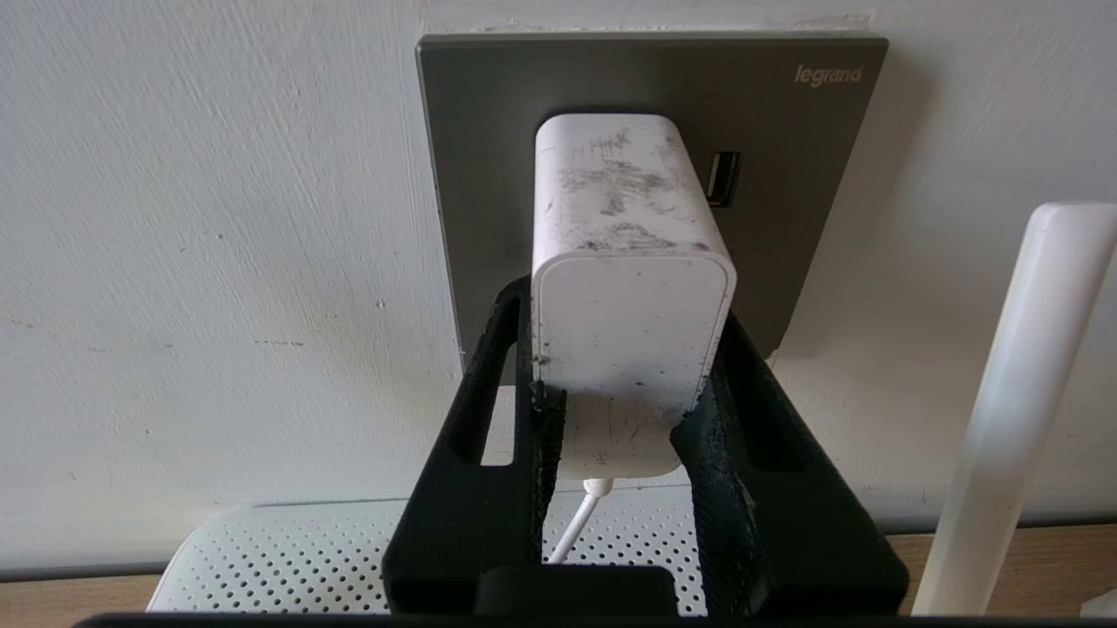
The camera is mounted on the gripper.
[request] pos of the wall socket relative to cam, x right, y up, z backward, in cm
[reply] (3.9, 4.4, -10.8)
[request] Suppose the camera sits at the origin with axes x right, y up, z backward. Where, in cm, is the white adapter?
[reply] (1.1, 0.7, -8.4)
